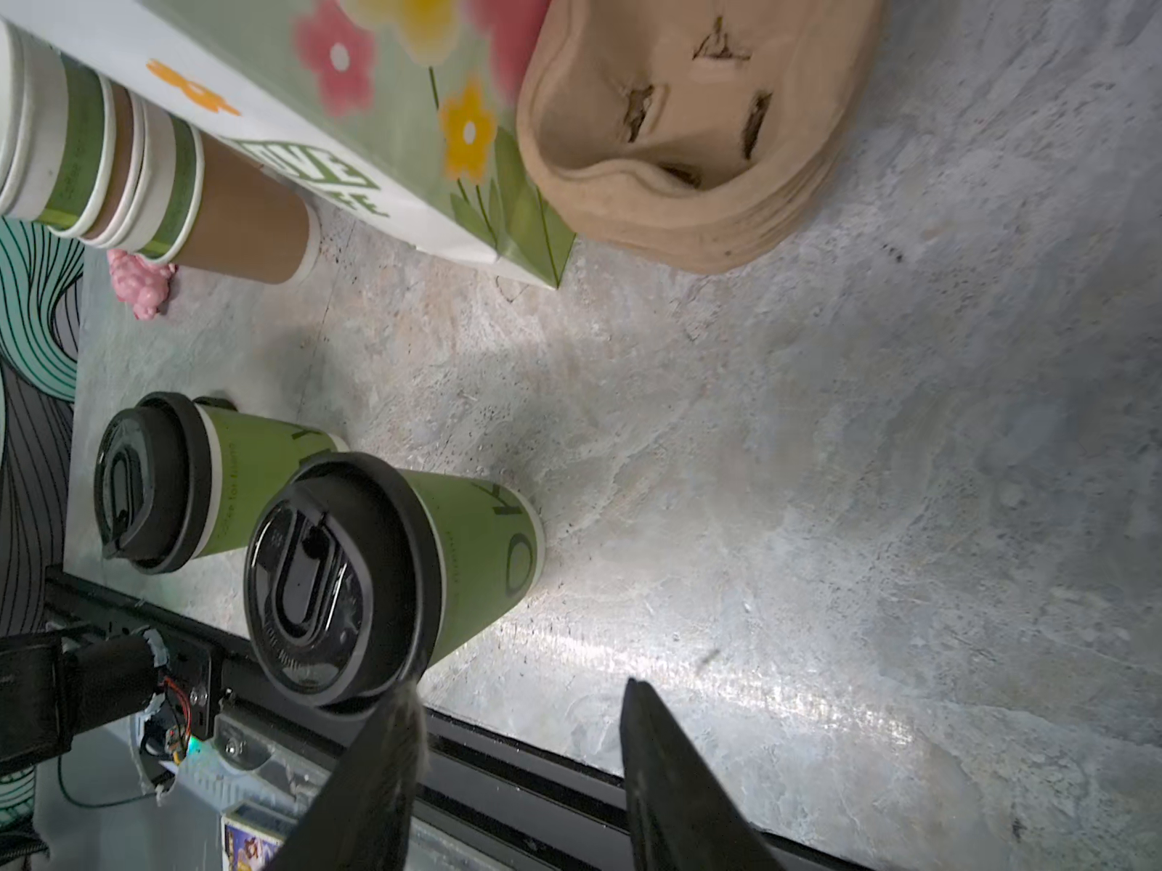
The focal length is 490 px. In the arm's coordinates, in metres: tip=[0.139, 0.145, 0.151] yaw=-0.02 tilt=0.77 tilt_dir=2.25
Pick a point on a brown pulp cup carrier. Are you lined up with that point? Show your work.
Brown pulp cup carrier: at (691, 135)
Where the gripper would land if lowered straight down: (685, 577)
Offset right in the image: about 0.017 m
Offset up in the image: about 0.165 m
Image right, in the arm's axes = (cos(yaw), sin(yaw)) = (cos(-0.02), sin(-0.02)) = (1.000, -0.020)
Image up, in the arm's axes = (-sin(yaw), cos(yaw)) = (0.020, 1.000)
Move = offset right * image right + offset up * image up = 0.017 * (1.000, -0.020) + 0.165 * (0.020, 1.000) = (0.020, 0.165) m
Target = tip + move = (0.139, 0.145) + (0.020, 0.165) = (0.159, 0.310) m
Distance to move = sqrt(0.020^2 + 0.165^2) = 0.166 m
Lined up (within 0.02 m)? 0.166 >= 0.02, so no
